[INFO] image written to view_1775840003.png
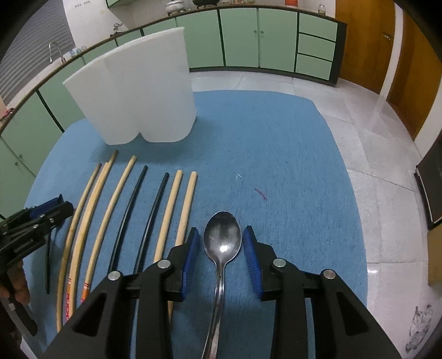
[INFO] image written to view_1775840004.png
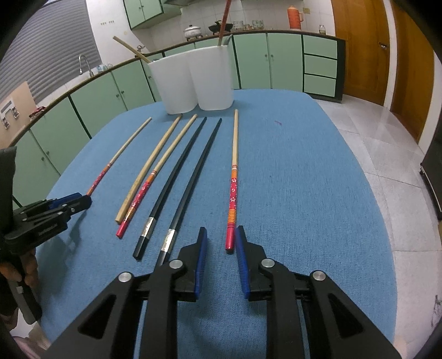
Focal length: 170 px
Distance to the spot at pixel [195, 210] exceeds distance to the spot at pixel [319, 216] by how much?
Approx. 2.6 centimeters.

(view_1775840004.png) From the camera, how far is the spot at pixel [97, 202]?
Approx. 18.2 centimeters.

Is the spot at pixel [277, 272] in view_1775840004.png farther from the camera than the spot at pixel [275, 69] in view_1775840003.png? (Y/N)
N.

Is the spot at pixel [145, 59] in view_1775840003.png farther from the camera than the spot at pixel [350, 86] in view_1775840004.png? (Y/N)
N.

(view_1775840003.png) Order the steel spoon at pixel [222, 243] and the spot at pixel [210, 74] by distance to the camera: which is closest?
The steel spoon at pixel [222, 243].

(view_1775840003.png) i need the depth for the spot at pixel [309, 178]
Approx. 14.6 centimeters.

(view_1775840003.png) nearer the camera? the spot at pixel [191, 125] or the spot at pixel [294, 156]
The spot at pixel [294, 156].

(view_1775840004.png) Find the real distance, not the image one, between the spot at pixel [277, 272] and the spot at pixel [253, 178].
Approx. 10.9 centimeters.

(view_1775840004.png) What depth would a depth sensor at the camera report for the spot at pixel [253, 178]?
Approx. 16.4 centimeters.

